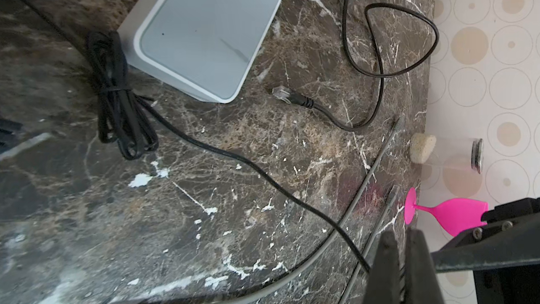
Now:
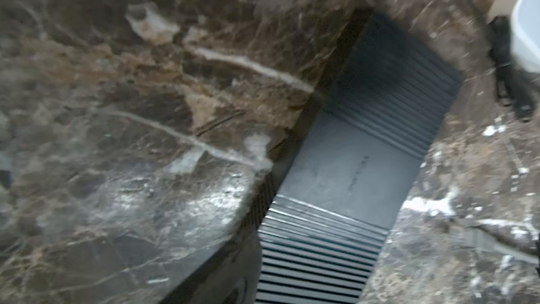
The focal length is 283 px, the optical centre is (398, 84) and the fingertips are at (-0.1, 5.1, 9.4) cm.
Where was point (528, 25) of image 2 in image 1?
[161, 50]
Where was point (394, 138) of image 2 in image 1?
out of view
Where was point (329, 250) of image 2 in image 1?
out of view
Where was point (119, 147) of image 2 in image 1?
out of view
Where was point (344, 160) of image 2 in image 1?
out of view
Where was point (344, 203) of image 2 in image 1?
out of view
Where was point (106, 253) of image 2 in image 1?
out of view
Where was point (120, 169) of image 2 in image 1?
out of view
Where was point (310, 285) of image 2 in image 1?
out of view
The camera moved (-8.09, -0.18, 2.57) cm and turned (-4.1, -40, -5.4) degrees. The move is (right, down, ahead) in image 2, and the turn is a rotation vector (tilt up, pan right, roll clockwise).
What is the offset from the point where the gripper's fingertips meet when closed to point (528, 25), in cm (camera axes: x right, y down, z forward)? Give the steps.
In image 1: (161, 50)
Lens distortion: small
Corrected for the turn = (161, 50) rotated by (4.1, 40, 5.4) degrees = (401, 30)
Disparity in x = 401 - 528 = -127 px
Pixels from centre = 401 - 398 = 3 px
Depth = (focal length * move right - pixels from centre * move ahead) / disparity = (283 * (-8.09) - 3 * 2.57) / (-127) = (-2289.47 - 7.71) / (-127) = -2297.18 / (-127) = 18.1 cm
Right of the camera ≈ 8.3 cm
Down from the camera ≈ -3.5 cm
From the fingertips = (right, down, depth) - fingertips = (8.3, -3.5, 18.1) - (-0.1, 5.1, 9.4) = (8.4, -8.6, 8.7) cm
Between the fingers? no
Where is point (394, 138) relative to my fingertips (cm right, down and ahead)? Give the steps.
In image 1: out of view, so can't triangulate
Depth ≈ 14.4 cm
Right of the camera ≈ -0.2 cm
Down from the camera ≈ 2.5 cm
From the fingertips = (right, down, depth) - fingertips = (-0.2, 2.5, 14.4) - (-0.1, 5.1, 9.4) = (-0.1, -2.6, 5.0) cm
Between the fingers? no
